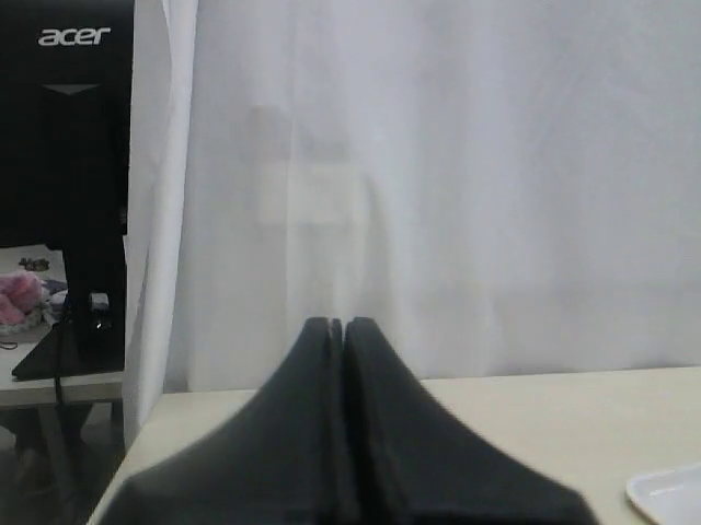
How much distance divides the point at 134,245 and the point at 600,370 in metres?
0.619

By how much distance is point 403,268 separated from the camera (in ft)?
2.205

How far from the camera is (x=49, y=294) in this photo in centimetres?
110.1

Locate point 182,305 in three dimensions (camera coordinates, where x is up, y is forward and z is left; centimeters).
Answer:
(-8.4, 67.3, 20.6)

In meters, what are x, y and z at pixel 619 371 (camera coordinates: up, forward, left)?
(-0.175, 0.715, -0.356)

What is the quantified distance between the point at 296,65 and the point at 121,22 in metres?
0.350

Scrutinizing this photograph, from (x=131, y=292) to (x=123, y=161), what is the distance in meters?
0.221

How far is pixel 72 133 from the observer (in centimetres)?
73.9

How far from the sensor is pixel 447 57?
0.631 meters

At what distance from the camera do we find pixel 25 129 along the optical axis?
29.85 inches

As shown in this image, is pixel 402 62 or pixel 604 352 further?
pixel 604 352

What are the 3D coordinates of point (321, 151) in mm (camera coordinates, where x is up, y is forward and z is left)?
(103, 639, 32)

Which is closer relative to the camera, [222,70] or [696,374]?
[222,70]

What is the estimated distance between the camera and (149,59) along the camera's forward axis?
59.7cm

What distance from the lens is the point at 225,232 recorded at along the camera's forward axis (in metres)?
0.653

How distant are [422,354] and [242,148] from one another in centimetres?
34.6

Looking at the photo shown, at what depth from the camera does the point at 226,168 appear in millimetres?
638

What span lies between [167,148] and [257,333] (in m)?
0.250

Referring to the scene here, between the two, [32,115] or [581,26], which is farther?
[32,115]

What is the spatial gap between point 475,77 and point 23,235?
2.188ft

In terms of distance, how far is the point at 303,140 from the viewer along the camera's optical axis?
25.01 inches
